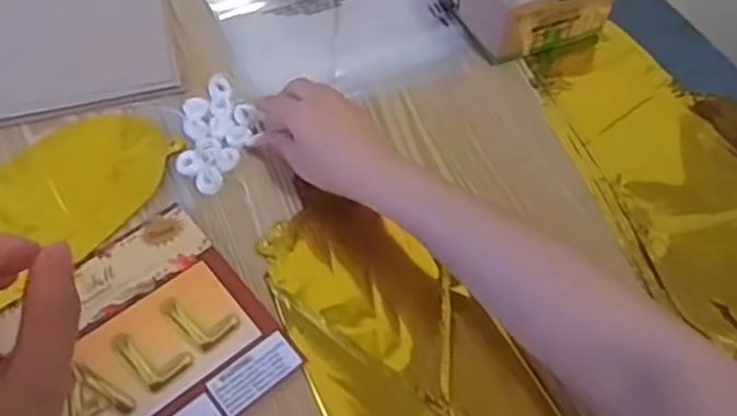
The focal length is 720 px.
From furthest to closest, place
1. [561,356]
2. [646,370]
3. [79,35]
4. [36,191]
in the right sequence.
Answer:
1. [79,35]
2. [36,191]
3. [561,356]
4. [646,370]

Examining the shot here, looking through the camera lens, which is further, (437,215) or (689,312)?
(689,312)

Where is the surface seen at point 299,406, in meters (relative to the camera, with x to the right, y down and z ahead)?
(-0.044, 0.125, 0.478)

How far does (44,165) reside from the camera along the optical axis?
0.599m

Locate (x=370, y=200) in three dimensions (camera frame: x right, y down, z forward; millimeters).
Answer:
(1, -6, 489)

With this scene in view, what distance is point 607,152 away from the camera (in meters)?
0.625

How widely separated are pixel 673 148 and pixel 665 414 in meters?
0.330

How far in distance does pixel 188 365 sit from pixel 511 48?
396mm

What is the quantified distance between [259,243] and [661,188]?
33.0 centimetres

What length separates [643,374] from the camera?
0.379 m

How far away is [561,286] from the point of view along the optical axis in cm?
40.9

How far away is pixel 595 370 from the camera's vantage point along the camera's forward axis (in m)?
0.400

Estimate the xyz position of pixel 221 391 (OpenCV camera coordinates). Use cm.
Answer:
(-9.5, 11.5, 47.9)

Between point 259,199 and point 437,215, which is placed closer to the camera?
point 437,215

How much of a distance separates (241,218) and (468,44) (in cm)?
27.8

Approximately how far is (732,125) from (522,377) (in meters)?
0.344

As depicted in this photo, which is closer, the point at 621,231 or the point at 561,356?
the point at 561,356

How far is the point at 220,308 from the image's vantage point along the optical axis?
20.02 inches

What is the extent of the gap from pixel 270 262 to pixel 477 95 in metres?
0.246

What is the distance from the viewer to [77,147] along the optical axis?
61.0 cm

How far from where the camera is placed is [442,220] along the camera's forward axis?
44.9 cm

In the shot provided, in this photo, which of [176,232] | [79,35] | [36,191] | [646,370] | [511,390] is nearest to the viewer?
[646,370]

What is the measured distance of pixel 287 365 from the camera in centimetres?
49.1
